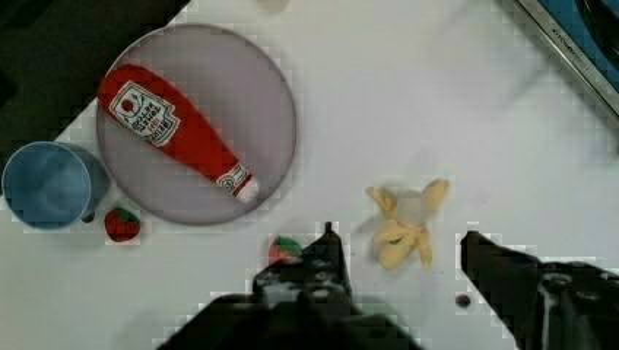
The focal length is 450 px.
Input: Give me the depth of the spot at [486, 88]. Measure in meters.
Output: 0.592 meters from the camera.
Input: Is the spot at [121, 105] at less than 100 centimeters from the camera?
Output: yes
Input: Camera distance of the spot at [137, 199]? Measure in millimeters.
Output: Roughly 554 millimeters from the viewpoint.
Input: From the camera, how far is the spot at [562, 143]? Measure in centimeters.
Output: Close to 59.5 centimeters.
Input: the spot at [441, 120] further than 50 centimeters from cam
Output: yes
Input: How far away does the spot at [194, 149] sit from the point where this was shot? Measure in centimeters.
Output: It's roughly 52.7 centimeters from the lens.
